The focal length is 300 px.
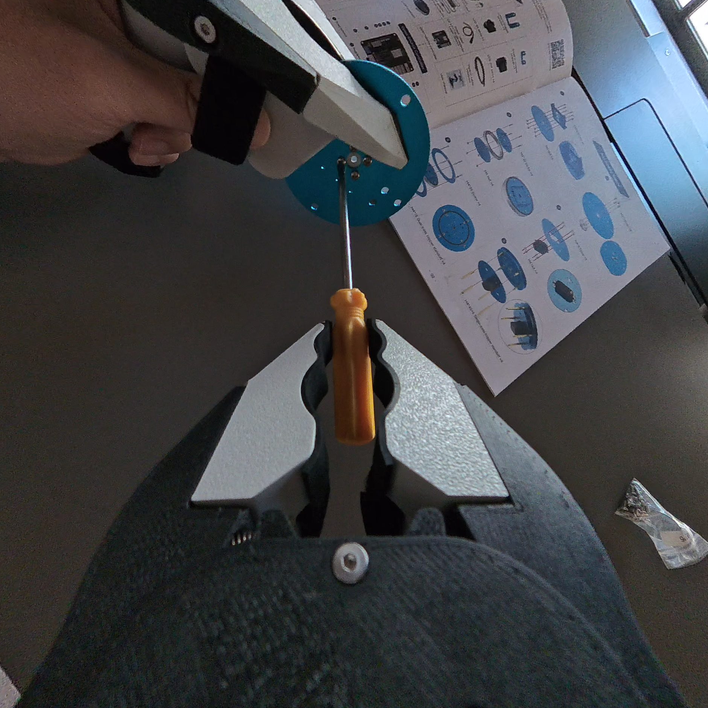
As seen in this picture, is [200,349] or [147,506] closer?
[147,506]

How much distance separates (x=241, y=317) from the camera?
188 mm

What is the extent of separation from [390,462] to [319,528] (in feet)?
0.47

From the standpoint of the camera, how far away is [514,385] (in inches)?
9.54

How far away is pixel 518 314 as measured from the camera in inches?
9.96

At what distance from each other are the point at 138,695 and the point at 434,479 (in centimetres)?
5.5

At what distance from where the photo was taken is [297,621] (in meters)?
0.04

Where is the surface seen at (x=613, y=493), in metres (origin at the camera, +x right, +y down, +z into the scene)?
(0.219, 0.119, 0.257)

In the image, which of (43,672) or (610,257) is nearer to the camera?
(43,672)

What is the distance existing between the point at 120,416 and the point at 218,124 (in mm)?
151

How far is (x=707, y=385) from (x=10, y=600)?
558 mm

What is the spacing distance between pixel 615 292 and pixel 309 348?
32.8cm

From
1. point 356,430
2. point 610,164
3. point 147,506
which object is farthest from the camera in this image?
point 610,164

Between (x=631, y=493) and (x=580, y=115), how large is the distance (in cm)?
36.6

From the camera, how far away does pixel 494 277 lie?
9.88 inches

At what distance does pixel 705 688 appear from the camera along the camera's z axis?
256mm

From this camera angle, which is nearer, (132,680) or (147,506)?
(132,680)

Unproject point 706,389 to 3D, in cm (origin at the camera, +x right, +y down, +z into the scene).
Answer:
(36.2, 3.7, 31.1)

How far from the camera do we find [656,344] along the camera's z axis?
0.30 m

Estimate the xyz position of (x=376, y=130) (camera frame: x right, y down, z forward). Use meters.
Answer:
(0.010, -0.101, 0.136)

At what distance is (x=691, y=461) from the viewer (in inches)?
11.41

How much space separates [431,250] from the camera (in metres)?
0.24

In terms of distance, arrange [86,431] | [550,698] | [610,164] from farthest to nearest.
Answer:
[610,164], [86,431], [550,698]
